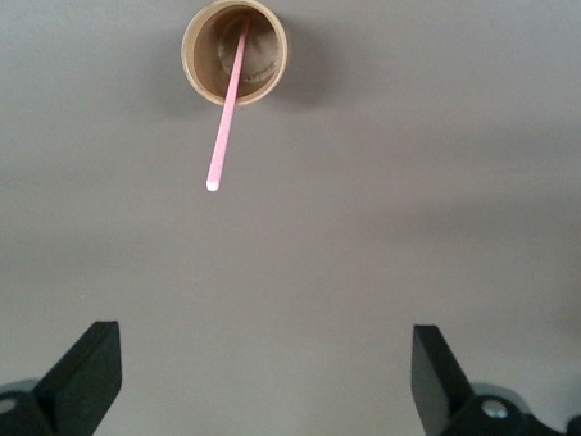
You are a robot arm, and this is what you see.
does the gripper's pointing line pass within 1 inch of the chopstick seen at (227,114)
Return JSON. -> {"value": false}
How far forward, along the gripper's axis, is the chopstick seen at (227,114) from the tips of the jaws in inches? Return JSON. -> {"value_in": 8.2}
